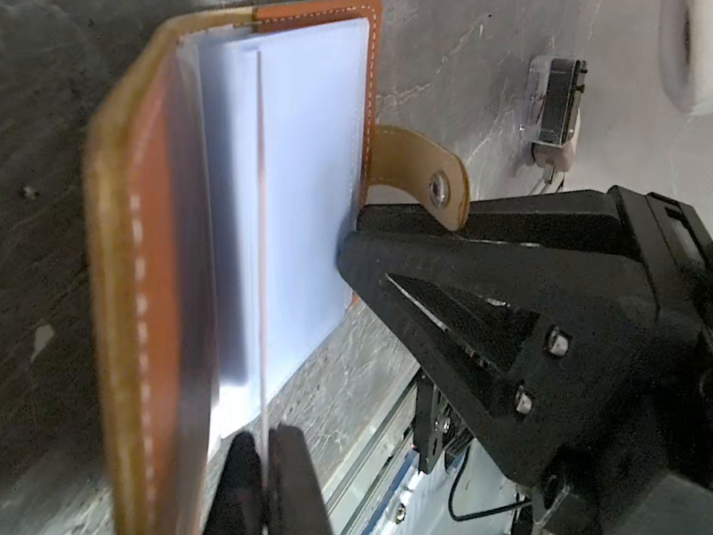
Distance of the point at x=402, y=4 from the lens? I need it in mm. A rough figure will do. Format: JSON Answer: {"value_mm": 192}
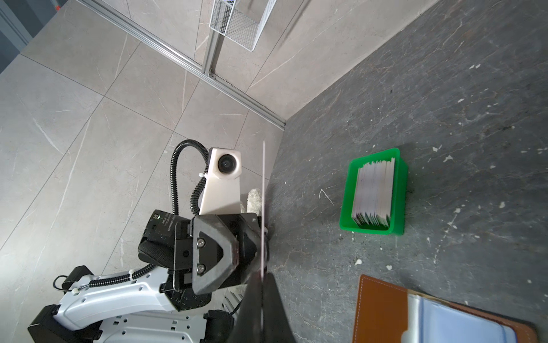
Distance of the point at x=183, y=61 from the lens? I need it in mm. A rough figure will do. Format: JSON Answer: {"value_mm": 828}
